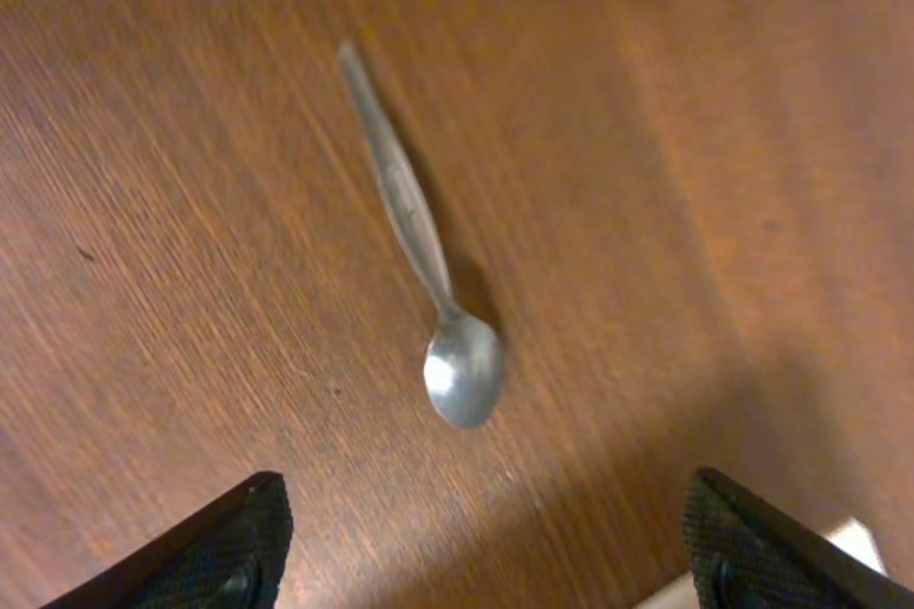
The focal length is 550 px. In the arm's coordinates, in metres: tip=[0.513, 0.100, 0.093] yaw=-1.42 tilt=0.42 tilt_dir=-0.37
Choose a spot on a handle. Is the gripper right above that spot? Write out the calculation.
Handle: pixel (395, 178)
Where the gripper would land: (428, 381)
Error right in the image ~ -0.010 m
Error up in the image ~ 0.066 m
Image right, in the arm's axes = (cos(yaw), sin(yaw)) = (cos(-1.42), sin(-1.42)) = (0.150, -0.989)
Image up, in the arm's axes = (-sin(yaw), cos(yaw)) = (0.989, 0.150)
Move = error right * image right + error up * image up = -0.010 * (0.150, -0.989) + 0.066 * (0.989, 0.150) = (0.064, 0.020) m
New position = tip + move = (0.513, 0.100) + (0.064, 0.020) = (0.577, 0.120) m
Distance to move = sqrt(0.064**2 + 0.020**2) = 0.067 m
Lined up (within 0.02 m)? 0.067 >= 0.02, so no
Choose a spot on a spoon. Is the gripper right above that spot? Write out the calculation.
Spoon: pixel (463, 363)
Where the gripper would land: (428, 381)
Error right in the image ~ 0.012 m
Error up in the image ~ 0.005 m
Image right, in the arm's axes = (cos(yaw), sin(yaw)) = (cos(-1.42), sin(-1.42)) = (0.150, -0.989)
Image up, in the arm's axes = (-sin(yaw), cos(yaw)) = (0.989, 0.150)
Move = error right * image right + error up * image up = 0.012 * (0.150, -0.989) + 0.005 * (0.989, 0.150) = (0.007, -0.011) m
New position = tip + move = (0.513, 0.100) + (0.007, -0.011) = (0.520, 0.089) m
Distance to move = sqrt(0.007**2 + (-0.011)**2) = 0.013 m
Lined up (within 0.02 m)? 0.013 < 0.02, so yes
